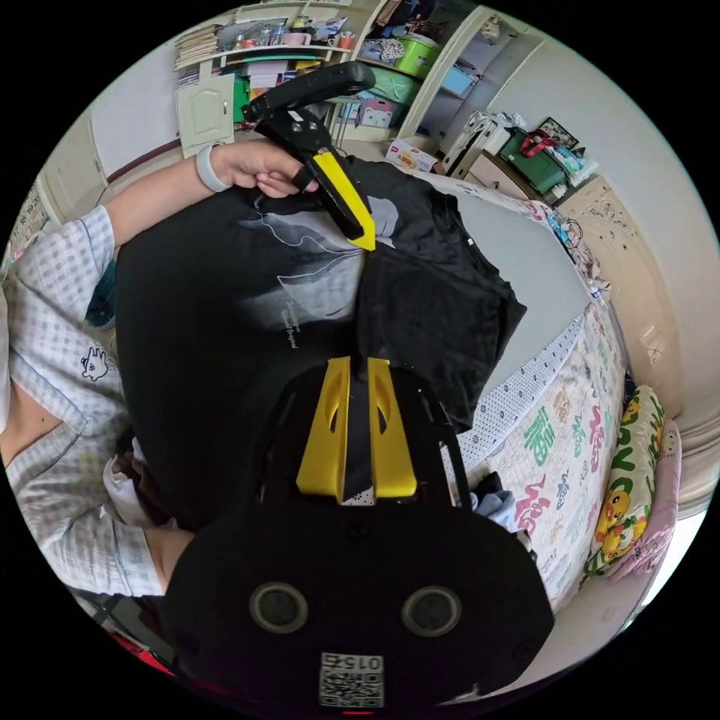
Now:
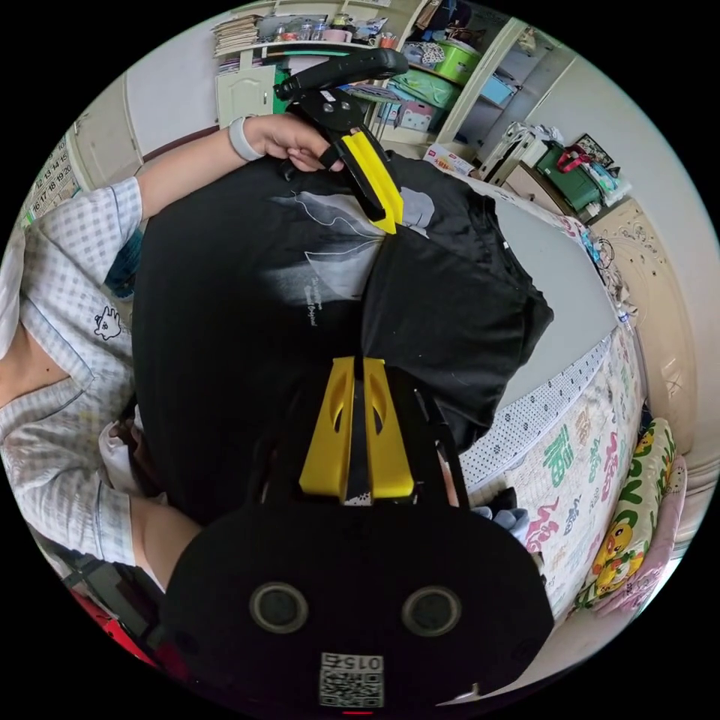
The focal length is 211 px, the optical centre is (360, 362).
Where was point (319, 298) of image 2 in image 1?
[296, 321]
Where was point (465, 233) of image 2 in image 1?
[430, 236]
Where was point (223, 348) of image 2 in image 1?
[213, 379]
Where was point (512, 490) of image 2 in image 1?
[496, 474]
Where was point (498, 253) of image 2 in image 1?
[463, 251]
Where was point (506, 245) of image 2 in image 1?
[471, 241]
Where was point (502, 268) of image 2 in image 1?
[469, 265]
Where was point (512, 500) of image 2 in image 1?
[496, 483]
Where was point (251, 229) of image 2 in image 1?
[223, 257]
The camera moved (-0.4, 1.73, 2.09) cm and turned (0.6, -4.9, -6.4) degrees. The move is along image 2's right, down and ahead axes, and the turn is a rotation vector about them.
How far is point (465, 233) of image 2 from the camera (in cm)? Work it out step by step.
Match in image 1: (430, 236)
Lens distortion: too large to triangulate
Depth ≈ 30.6 cm
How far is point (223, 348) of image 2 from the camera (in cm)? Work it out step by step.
Match in image 1: (213, 379)
Lens distortion: too large to triangulate
Depth ≈ 18.6 cm
